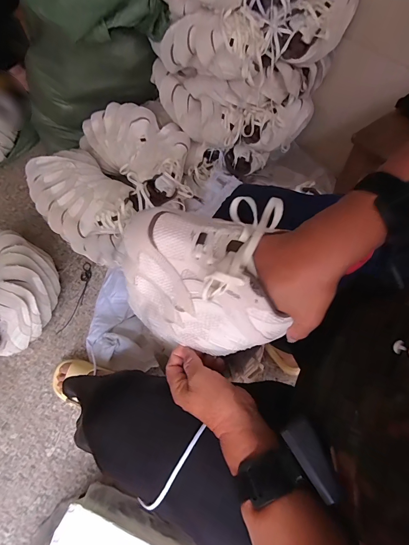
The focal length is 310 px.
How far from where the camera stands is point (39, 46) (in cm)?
83.7

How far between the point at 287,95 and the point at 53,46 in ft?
2.104

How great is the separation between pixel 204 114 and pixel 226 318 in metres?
0.673

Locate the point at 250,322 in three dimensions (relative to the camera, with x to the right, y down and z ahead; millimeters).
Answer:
(46, 50, 305)

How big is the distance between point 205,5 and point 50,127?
26.58 inches

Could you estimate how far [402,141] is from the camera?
0.564 metres

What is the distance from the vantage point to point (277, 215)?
0.331 meters

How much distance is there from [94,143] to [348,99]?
0.769m

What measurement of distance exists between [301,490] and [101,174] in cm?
79.7

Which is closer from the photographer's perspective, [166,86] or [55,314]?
[166,86]

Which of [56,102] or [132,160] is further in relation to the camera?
[56,102]

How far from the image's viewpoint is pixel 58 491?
2.301ft

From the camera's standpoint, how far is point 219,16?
648mm

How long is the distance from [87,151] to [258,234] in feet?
2.541

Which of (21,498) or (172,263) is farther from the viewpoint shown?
(21,498)

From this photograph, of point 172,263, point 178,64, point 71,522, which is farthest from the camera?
point 178,64

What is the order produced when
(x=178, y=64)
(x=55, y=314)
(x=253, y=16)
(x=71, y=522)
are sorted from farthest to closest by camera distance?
(x=55, y=314)
(x=178, y=64)
(x=253, y=16)
(x=71, y=522)

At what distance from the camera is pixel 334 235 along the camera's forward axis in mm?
269

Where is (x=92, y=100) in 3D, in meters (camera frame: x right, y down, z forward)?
(-0.346, -0.531, 0.946)

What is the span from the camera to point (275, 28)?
2.246 ft

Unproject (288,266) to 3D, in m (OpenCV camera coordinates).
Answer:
(0.078, -0.005, 0.285)

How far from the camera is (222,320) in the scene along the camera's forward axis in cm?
32.1

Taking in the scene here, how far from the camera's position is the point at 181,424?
357 mm
